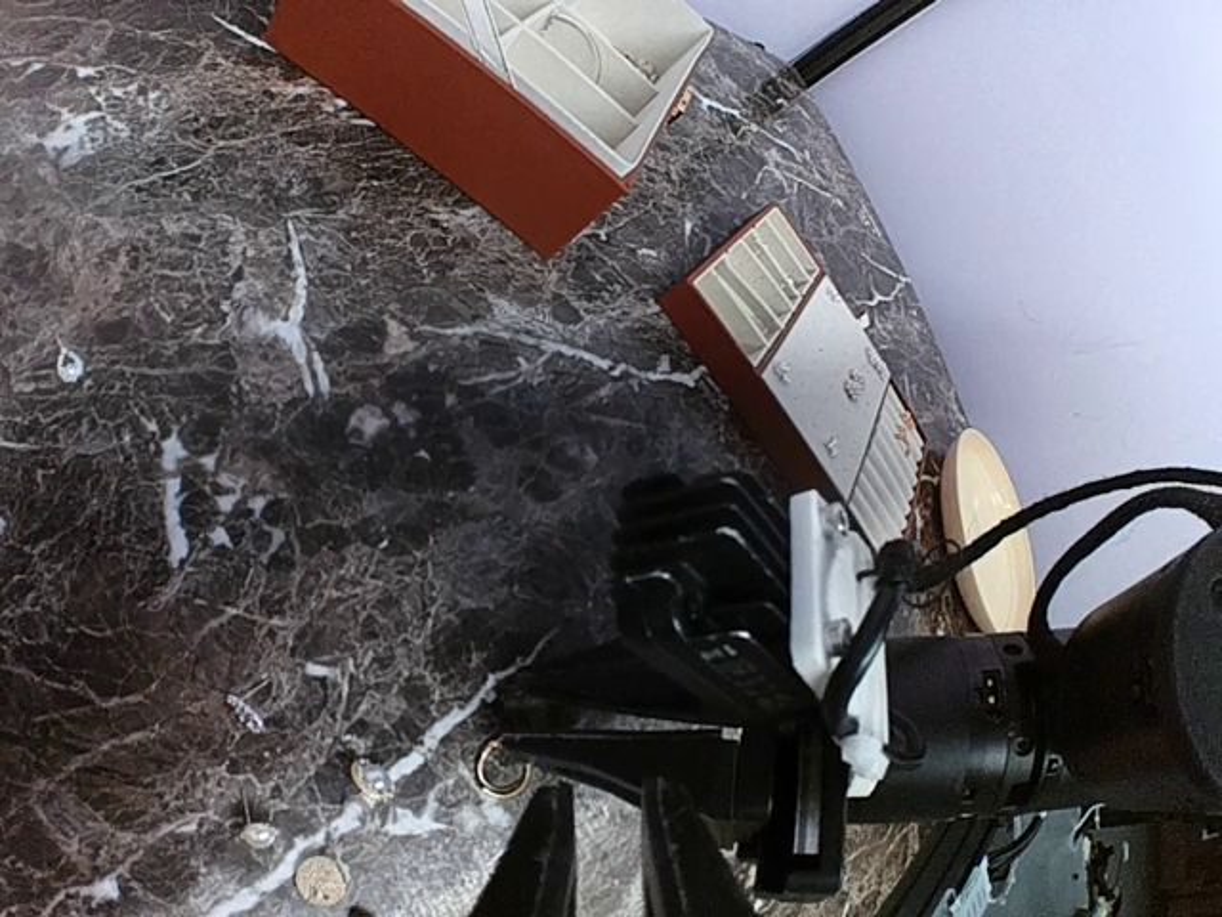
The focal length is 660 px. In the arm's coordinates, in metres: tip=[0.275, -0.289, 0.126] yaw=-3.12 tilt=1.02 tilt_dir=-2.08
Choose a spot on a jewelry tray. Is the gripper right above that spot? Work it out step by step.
Jewelry tray: at (613, 113)
Where the gripper would land: (610, 808)
Error right in the picture ≈ 0.070 m
Error up in the picture ≈ 0.295 m
Picture right, in the arm's axes = (cos(yaw), sin(yaw)) = (cos(-3.12), sin(-3.12)) = (-1.000, -0.022)
Picture up, in the arm's axes = (-sin(yaw), cos(yaw)) = (0.022, -1.000)
Move = error right × picture right + error up × picture up = 0.070 × (-1.000, -0.022) + 0.295 × (0.022, -1.000) = (-0.064, -0.297) m
Goal = tip + move = (0.275, -0.289) + (-0.064, -0.297) = (0.211, -0.586) m
Distance to move = √((-0.064)² + (-0.297)²) = 0.304 m
Lined up (within 0.02 m)? 0.304 ≥ 0.02, so no
